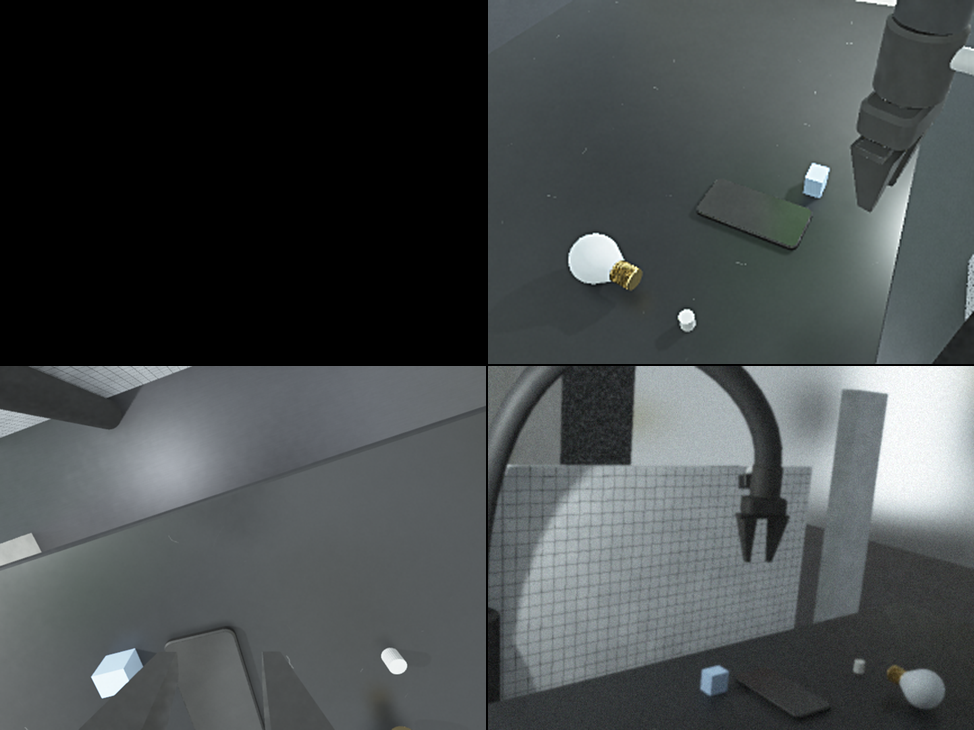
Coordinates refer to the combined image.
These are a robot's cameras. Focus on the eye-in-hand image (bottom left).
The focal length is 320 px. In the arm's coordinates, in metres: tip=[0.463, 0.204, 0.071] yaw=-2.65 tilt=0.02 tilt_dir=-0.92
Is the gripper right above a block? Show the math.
Block: at (116, 672)
Where the gripper would land: (233, 548)
Offset right in the image ≈ -0.103 m
Offset up in the image ≈ -0.104 m
Image right, in the arm's axes = (cos(yaw), sin(yaw)) = (cos(-2.65), sin(-2.65)) = (-0.882, -0.472)
Image up, in the arm's axes = (-sin(yaw), cos(yaw)) = (0.472, -0.882)
Move = offset right × image right + offset up × image up = -0.103 × (-0.882, -0.472) + (-0.104) × (0.472, -0.882) = (0.042, 0.140) m
New position = tip + move = (0.463, 0.204) + (0.042, 0.140) = (0.505, 0.344) m
Distance to move = √(0.042² + 0.140²) = 0.146 m
Lined up (within 0.02 m)? 0.146 ≥ 0.02, so no
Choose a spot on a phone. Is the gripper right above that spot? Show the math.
Phone: at (215, 680)
Where the gripper would land: (233, 548)
Offset right in the image ≈ -0.019 m
Offset up in the image ≈ -0.131 m
Image right, in the arm's axes = (cos(yaw), sin(yaw)) = (cos(-2.65), sin(-2.65)) = (-0.882, -0.472)
Image up, in the arm's axes = (-sin(yaw), cos(yaw)) = (0.472, -0.882)
Move = offset right × image right + offset up × image up = -0.019 × (-0.882, -0.472) + (-0.131) × (0.472, -0.882) = (-0.045, 0.125) m
New position = tip + move = (0.463, 0.204) + (-0.045, 0.125) = (0.418, 0.329) m
Distance to move = √((-0.045)² + 0.125²) = 0.133 m
Lined up (within 0.02 m)? 0.133 ≥ 0.02, so no
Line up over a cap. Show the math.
Cap: at (393, 661)
Where the gripper would land: (233, 548)
Offset right in the image ≈ 0.143 m
Offset up in the image ≈ -0.101 m
Image right, in the arm's axes = (cos(yaw), sin(yaw)) = (cos(-2.65), sin(-2.65)) = (-0.882, -0.472)
Image up, in the arm's axes = (-sin(yaw), cos(yaw)) = (0.472, -0.882)
Move = offset right × image right + offset up × image up = 0.143 × (-0.882, -0.472) + (-0.101) × (0.472, -0.882) = (-0.174, 0.022) m
New position = tip + move = (0.463, 0.204) + (-0.174, 0.022) = (0.289, 0.226) m
Distance to move = √((-0.174)² + 0.022²) = 0.175 m
Lined up already (within 0.02 m)? 0.175 ≥ 0.02, so no
